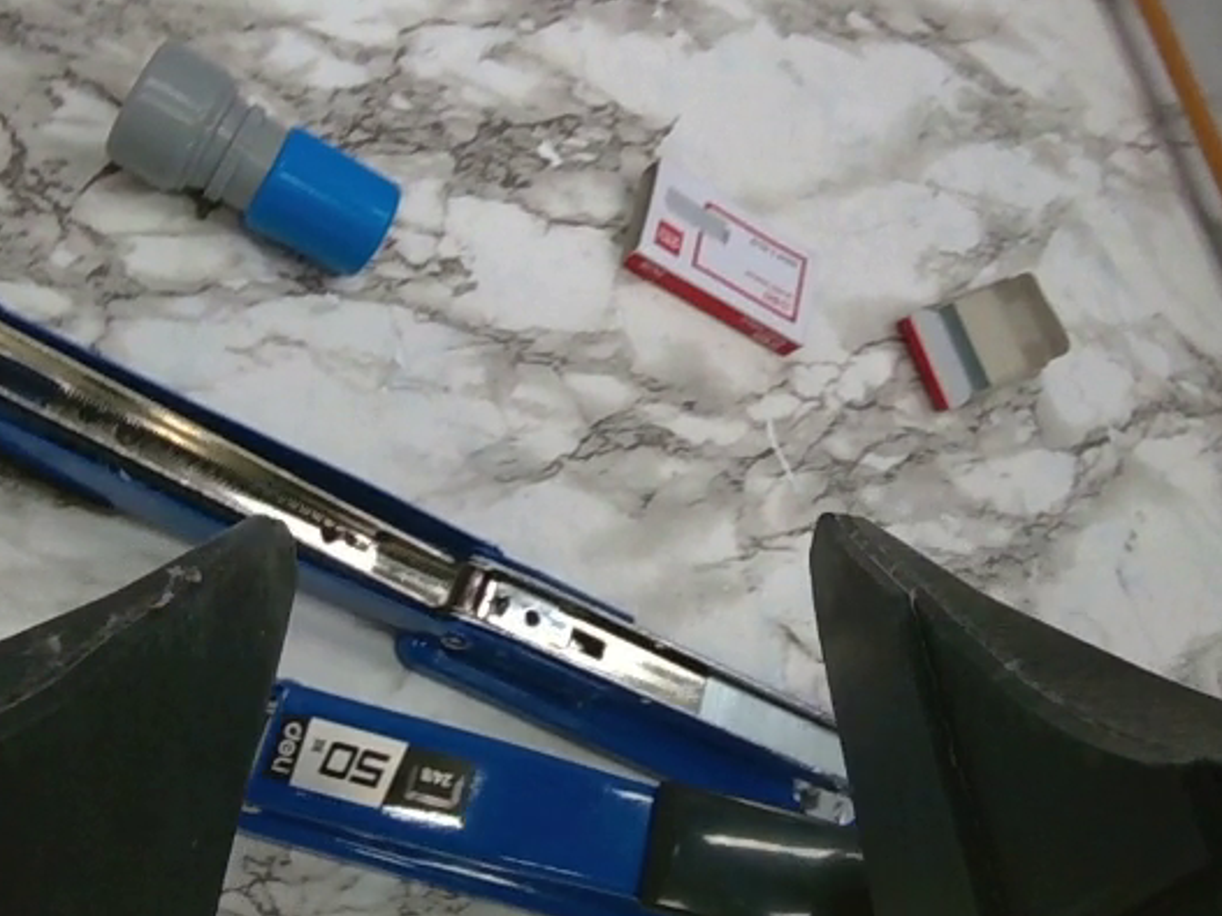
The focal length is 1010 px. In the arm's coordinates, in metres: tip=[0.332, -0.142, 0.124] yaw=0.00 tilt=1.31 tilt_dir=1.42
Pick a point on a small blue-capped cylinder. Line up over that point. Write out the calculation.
Small blue-capped cylinder: at (195, 142)
Where the gripper would land: (335, 646)
Offset right in the image ≈ -0.052 m
Offset up in the image ≈ 0.106 m
Image right, in the arm's axes = (cos(yaw), sin(yaw)) = (cos(0.00), sin(0.00)) = (1.000, 0.000)
Image up, in the arm's axes = (-sin(yaw), cos(yaw)) = (0.000, 1.000)
Move = offset right * image right + offset up * image up = -0.052 * (1.000, 0.000) + 0.106 * (0.000, 1.000) = (-0.052, 0.106) m
Goal = tip + move = (0.332, -0.142) + (-0.052, 0.106) = (0.280, -0.036) m
Length of the move = sqrt((-0.052)^2 + 0.106^2) = 0.118 m
Lined up already (within 0.02 m)? 0.118 >= 0.02, so no
